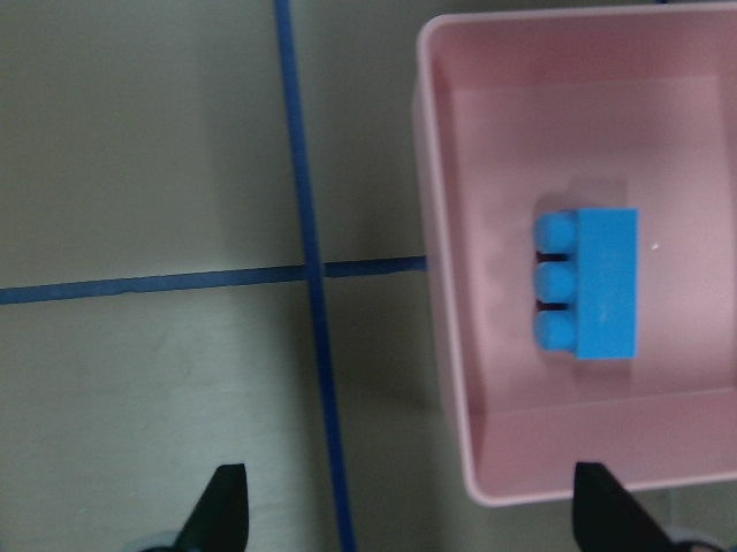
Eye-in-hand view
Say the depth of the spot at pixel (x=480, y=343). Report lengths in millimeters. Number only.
364
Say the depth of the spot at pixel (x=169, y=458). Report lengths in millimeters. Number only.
361
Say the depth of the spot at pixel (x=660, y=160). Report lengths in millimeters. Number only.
362
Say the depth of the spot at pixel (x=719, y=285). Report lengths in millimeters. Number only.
371
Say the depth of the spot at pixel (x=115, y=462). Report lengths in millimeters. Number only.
359
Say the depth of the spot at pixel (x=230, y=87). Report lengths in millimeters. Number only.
342
